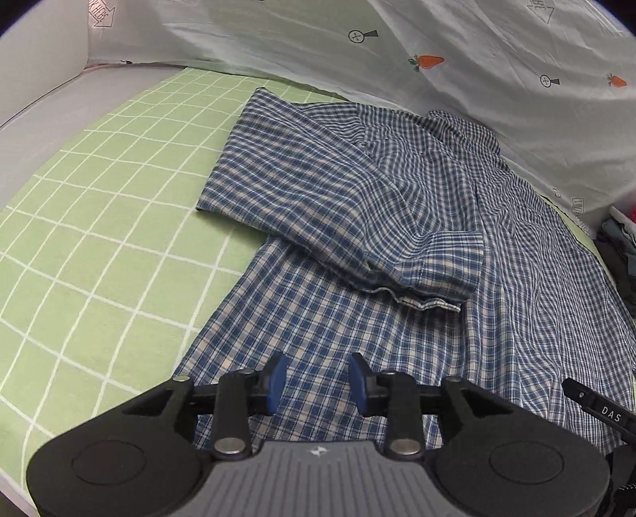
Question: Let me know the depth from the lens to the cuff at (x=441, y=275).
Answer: 18.5cm

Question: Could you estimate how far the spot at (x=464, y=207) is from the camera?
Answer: 28.5cm

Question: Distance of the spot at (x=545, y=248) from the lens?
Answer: 34.2cm

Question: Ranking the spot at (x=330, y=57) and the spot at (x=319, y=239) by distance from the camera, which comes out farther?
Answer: the spot at (x=330, y=57)

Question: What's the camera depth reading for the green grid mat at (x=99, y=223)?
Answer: 18.2cm

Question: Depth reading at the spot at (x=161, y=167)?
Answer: 23.0cm

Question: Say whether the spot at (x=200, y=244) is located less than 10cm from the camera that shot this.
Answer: no

